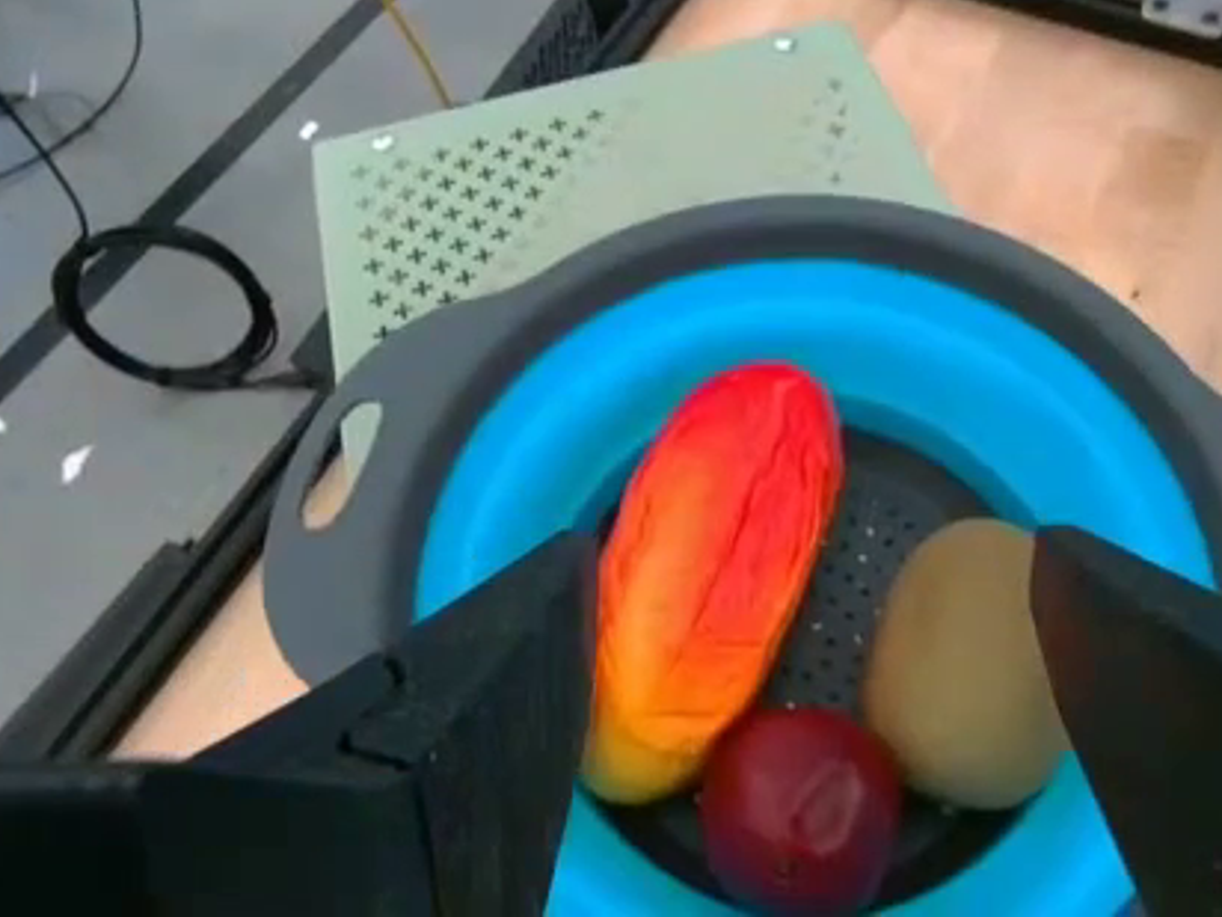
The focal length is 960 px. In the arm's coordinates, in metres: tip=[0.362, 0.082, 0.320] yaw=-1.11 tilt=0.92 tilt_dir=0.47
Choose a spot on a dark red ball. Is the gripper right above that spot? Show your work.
Dark red ball: pixel (799, 796)
Going straight down, the gripper lands at: (777, 780)
Offset right in the image ≈ 0.005 m
Offset up in the image ≈ -0.004 m
Image right, in the arm's axes = (cos(yaw), sin(yaw)) = (cos(-1.11), sin(-1.11)) = (0.445, -0.896)
Image up, in the arm's axes = (-sin(yaw), cos(yaw)) = (0.896, 0.445)
Move = offset right × image right + offset up × image up = 0.005 × (0.445, -0.896) + (-0.004) × (0.896, 0.445) = (-0.001, -0.006) m
Goal = tip + move = (0.362, 0.082) + (-0.001, -0.006) = (0.361, 0.076) m
Distance to move = √((-0.001)² + (-0.006)²) = 0.006 m
Lined up (within 0.02 m)? 0.006 < 0.02, so yes
